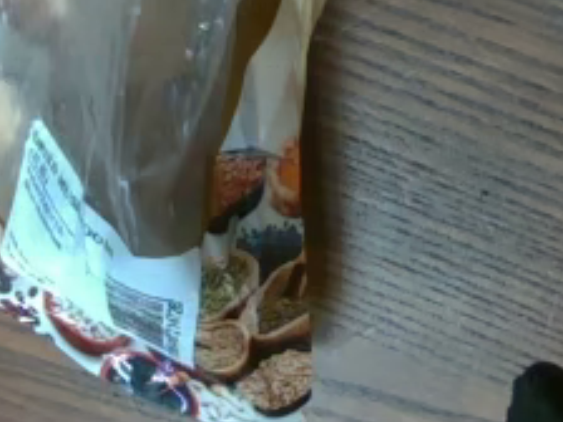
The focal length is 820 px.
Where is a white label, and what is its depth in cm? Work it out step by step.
Pixel: (136, 292)
Opposite edges: (18, 187), (195, 332)
Size in the image = sqrt((195 - 18)^2 + (332 - 187)^2) = 229 px
Physical size ≈ 4.1 cm
Depth = focal length * physical size / size in the image = 820 * 4.1 / 229 = 14.7 cm
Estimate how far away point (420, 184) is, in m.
0.167
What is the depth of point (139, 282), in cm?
13.7
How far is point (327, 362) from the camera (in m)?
0.192
